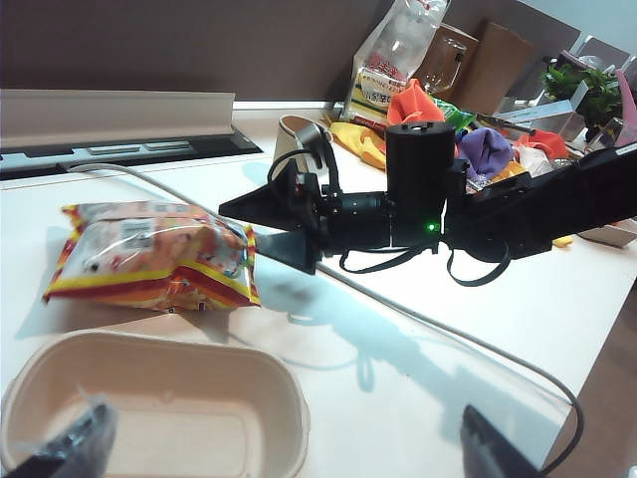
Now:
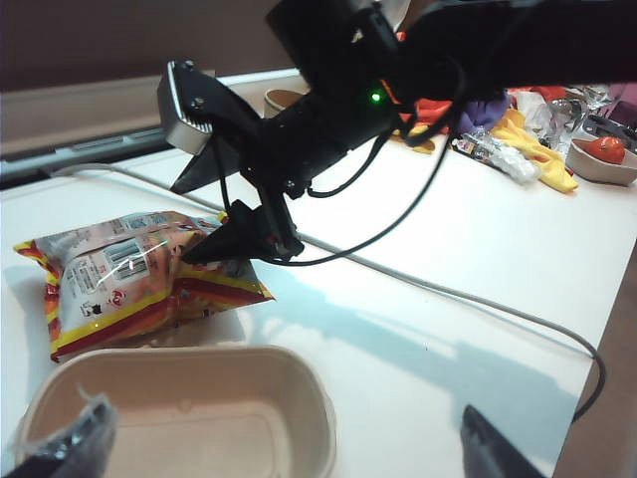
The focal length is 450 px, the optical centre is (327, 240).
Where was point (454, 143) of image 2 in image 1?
hidden
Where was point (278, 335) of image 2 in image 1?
[265, 342]
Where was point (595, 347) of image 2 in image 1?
[575, 395]
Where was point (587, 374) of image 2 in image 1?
[565, 420]
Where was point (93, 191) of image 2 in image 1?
[106, 189]
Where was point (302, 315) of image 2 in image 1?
[290, 327]
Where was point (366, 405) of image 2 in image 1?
[343, 420]
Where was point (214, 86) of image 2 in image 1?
moved
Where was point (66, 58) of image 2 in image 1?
[98, 66]
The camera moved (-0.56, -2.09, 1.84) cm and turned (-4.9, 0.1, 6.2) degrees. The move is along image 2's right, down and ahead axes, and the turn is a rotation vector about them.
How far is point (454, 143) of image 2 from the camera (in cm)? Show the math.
In image 1: hidden, so can't triangulate
Depth ≈ 89.7 cm
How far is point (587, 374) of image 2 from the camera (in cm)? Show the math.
In image 1: (565, 420)
Lens distortion: small
With the camera's turn undone = (565, 420) rotated by (4.9, -0.1, -6.2) degrees = (573, 351)
Disparity in y = 351 - 374 = -23 px
Pixels from centre = 351 - 240 = 111 px
Depth = (focal length × move down - pixels from centre × move ahead) / disparity = (450 × (-2.09) - 111 × 1.84) / (-23) = (-940.5 - 204.24) / (-23) = -1144.74 / (-23) = 49.8 cm
